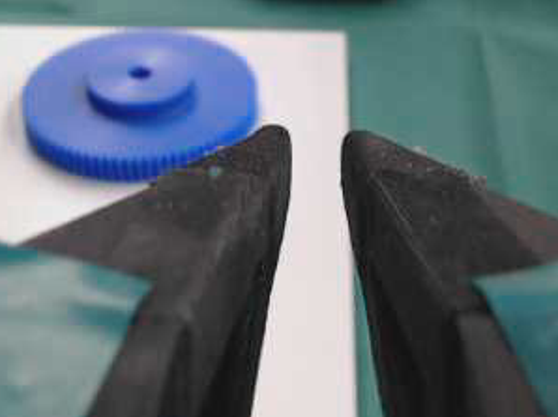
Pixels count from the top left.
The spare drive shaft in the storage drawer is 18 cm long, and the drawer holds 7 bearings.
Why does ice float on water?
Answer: Ice floats because it is less dense than liquid water.
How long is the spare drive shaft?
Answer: 18 cm
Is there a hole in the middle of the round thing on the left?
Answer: Yes, a small one.
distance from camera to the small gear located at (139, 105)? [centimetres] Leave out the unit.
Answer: 51.9
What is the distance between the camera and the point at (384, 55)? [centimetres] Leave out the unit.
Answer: 59.5
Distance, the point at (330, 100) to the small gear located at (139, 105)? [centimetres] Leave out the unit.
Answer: 9.7
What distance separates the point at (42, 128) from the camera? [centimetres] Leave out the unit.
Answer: 52.2
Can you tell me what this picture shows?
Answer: Two dark gripper fingers reach over a white board on a green surface, with a blue toothed gear lying on the board to the left.
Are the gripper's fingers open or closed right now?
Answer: The gripper is open, with a gap between its two fingertips.
